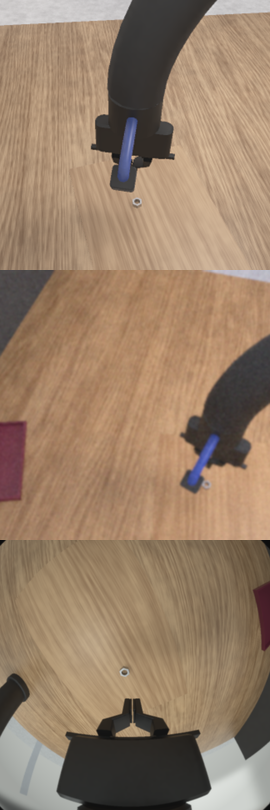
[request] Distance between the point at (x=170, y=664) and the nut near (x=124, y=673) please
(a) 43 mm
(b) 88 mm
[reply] (b)
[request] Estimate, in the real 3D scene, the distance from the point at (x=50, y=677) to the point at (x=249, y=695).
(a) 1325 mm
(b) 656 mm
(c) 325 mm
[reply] (b)
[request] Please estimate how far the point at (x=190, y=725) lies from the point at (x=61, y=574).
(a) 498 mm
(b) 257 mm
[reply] (a)
